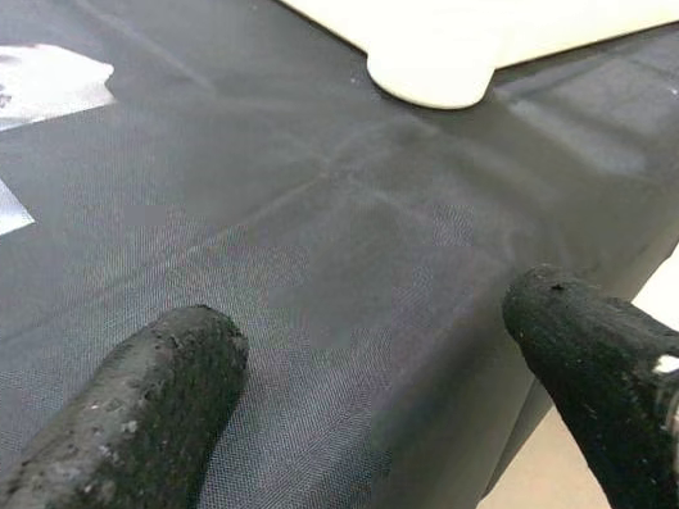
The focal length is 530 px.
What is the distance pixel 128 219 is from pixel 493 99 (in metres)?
0.16

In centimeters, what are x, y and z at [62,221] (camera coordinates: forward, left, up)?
(13.6, 7.2, 0.9)

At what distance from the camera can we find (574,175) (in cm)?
19.7

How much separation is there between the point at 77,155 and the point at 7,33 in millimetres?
92

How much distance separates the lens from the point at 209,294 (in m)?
0.13

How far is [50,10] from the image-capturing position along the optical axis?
0.23 meters

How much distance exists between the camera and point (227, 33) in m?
0.24

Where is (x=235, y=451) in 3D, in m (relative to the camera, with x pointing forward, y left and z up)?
(0.098, 0.020, -0.037)

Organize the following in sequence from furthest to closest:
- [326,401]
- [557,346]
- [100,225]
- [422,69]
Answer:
1. [422,69]
2. [100,225]
3. [326,401]
4. [557,346]

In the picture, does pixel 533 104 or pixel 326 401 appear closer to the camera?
pixel 326 401

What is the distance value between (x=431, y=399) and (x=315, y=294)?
3.9 cm

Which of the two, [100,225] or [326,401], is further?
[100,225]

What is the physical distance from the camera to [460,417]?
122 mm

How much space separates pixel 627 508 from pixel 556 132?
0.595 feet

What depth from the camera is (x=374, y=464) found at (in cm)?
10.5

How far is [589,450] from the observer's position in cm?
7.5

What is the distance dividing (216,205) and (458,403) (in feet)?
0.28

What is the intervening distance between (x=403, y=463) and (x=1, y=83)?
18.0 cm

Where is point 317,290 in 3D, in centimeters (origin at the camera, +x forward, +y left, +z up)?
(13.3, 0.6, -0.9)

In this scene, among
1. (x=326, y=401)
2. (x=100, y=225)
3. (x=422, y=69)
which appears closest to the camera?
(x=326, y=401)

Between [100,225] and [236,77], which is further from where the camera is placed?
[236,77]

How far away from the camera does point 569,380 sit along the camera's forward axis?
0.258 ft

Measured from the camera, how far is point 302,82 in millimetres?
213
